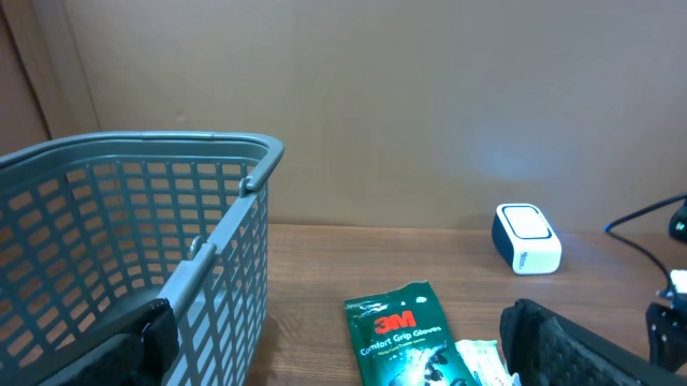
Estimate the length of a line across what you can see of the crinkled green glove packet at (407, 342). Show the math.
True span ≈ 12.8 cm
Edge pixels: (356, 356), (450, 332)
Apparent span = √((450 - 356)² + (356 - 332)²) = 97 px
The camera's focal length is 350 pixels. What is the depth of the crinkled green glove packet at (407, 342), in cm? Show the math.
Depth = focal length × true span / apparent span = 350 × 12.8 / 97 = 46.2 cm
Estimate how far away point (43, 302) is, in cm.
42.3
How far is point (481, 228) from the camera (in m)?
0.775
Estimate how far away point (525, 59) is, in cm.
62.1
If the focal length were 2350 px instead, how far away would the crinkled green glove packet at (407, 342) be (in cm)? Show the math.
Depth = focal length × true span / apparent span = 2350 × 12.8 / 97 = 310.1 cm
